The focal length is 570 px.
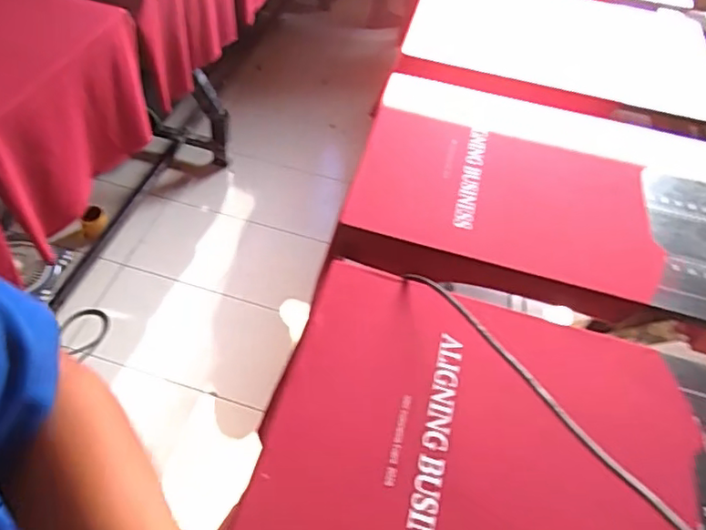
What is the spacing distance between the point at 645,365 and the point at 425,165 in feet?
1.320

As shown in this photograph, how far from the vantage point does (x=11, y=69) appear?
41.61 inches

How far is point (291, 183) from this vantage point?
219.9 centimetres

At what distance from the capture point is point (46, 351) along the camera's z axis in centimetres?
30.3

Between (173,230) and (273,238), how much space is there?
35.1cm

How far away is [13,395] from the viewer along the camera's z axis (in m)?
0.280

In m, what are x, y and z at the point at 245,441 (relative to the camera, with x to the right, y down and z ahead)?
(-0.290, 0.463, 1.542)

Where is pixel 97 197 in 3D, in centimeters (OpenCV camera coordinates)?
(-92.6, -24.6, 200.3)

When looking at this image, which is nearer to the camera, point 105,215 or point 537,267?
point 537,267

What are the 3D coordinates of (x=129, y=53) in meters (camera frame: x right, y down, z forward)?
(-0.456, -0.431, 1.110)

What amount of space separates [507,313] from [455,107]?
463 mm

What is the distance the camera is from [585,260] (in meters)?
0.812

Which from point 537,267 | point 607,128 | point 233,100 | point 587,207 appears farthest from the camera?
point 233,100

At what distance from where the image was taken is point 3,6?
110.7cm

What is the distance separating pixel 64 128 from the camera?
3.494ft

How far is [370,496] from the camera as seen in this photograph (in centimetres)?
58.1

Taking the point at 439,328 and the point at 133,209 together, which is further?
the point at 133,209

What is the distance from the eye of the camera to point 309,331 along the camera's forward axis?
2.299 feet

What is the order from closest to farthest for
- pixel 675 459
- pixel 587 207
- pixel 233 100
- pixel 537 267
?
1. pixel 675 459
2. pixel 537 267
3. pixel 587 207
4. pixel 233 100

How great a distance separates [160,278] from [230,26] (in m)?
0.818

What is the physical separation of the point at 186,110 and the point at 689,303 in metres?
1.882

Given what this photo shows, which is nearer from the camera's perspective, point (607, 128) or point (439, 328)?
point (439, 328)

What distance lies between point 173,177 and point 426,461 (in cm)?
177.9
